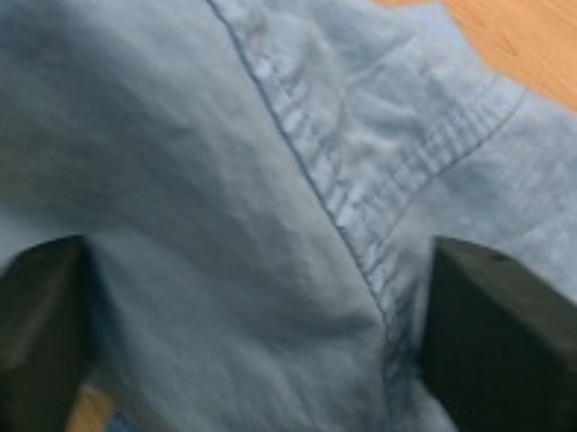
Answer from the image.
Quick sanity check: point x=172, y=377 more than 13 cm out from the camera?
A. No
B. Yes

A

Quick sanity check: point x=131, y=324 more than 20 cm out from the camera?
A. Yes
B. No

B

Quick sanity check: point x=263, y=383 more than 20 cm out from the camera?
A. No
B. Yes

A

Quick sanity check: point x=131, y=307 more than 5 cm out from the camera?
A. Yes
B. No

A

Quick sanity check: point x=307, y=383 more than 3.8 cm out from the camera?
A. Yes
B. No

A

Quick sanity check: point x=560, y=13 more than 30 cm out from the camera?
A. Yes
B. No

A

